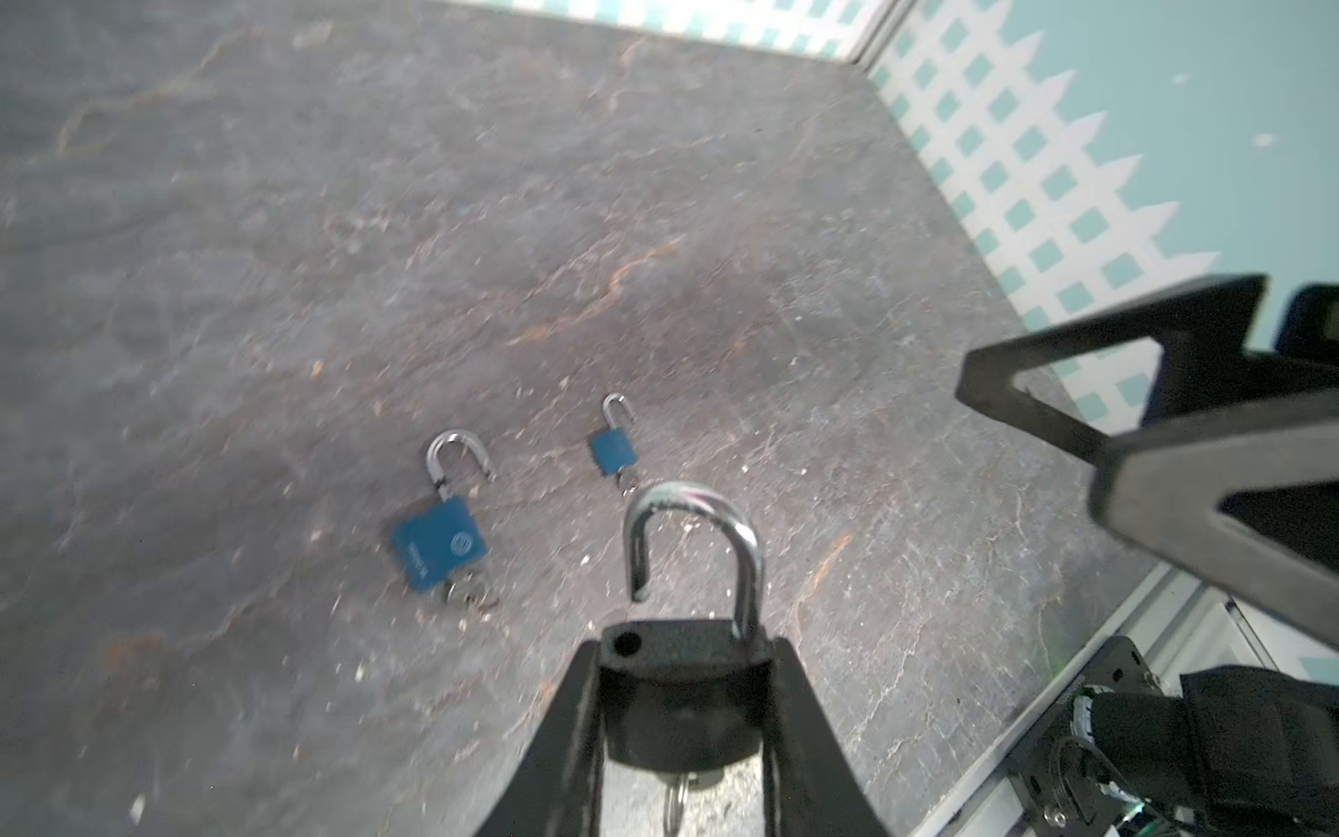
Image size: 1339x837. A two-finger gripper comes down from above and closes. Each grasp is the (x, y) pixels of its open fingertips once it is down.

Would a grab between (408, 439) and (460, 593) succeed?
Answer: Yes

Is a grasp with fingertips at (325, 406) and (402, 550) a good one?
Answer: No

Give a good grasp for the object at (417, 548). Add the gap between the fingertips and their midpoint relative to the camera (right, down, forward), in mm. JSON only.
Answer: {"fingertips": [[379, 559], [491, 506]], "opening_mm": 59, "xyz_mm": [-134, 66, 260]}

